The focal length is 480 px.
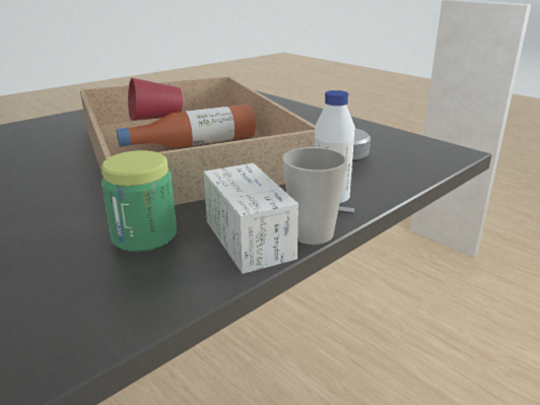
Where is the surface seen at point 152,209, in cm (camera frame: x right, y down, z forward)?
(-12.6, 0.8, 51.9)

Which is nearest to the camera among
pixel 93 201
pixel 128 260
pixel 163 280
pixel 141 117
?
pixel 163 280

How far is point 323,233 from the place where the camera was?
21.55 inches

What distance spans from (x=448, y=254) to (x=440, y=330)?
20.19 inches

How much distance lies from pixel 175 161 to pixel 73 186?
0.599ft

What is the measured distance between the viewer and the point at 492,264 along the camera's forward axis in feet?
6.544

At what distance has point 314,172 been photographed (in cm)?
50.0

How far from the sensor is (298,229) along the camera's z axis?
0.549 meters

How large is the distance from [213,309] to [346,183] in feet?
0.899

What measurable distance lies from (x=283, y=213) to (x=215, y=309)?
0.382ft

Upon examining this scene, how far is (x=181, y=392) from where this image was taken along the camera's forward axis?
1.427 meters

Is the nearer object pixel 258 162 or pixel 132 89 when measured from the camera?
pixel 258 162

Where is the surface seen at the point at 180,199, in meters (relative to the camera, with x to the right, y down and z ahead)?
(-0.120, -0.004, 0.645)

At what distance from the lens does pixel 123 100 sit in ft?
3.099

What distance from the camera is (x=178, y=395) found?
4.650 ft

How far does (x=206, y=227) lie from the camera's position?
1.934 feet

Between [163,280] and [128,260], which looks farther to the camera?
[128,260]
